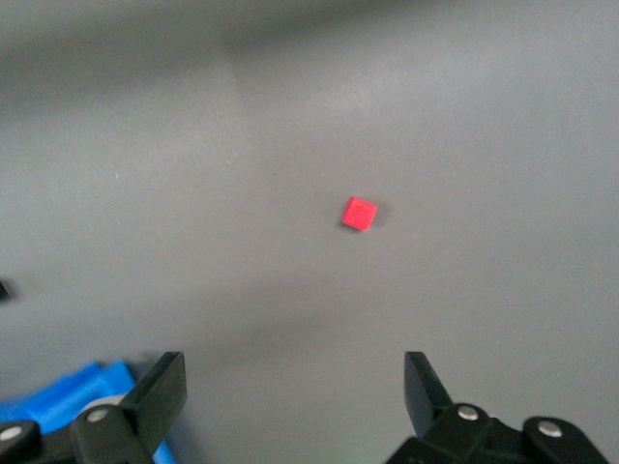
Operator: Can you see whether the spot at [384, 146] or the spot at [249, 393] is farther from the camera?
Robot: The spot at [249, 393]
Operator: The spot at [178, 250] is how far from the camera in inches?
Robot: Approximately 22.7 in
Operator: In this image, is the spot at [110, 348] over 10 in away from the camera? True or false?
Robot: True
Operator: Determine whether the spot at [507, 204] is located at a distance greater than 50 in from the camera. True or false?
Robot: False
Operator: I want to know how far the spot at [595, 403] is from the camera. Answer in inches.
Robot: Approximately 23.8 in
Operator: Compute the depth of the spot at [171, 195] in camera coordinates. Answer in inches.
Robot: Approximately 22.0 in
